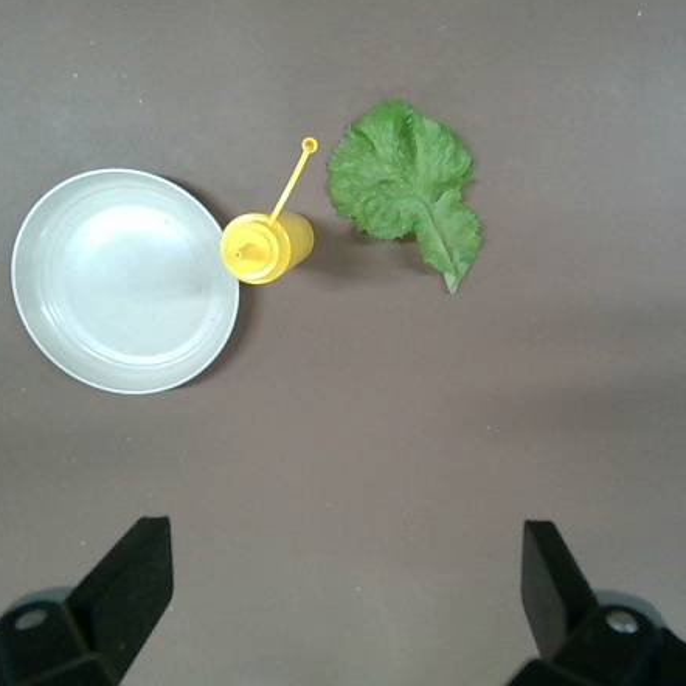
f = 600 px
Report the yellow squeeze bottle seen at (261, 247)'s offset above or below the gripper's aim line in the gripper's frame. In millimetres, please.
Up by 77 mm

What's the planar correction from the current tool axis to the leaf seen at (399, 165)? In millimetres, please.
Right by 21 mm, up by 147 mm

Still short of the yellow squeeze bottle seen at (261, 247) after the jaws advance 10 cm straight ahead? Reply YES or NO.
YES

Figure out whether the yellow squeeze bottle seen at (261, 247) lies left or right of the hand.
Left

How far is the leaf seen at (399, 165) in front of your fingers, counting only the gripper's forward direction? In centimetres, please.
36.6 cm

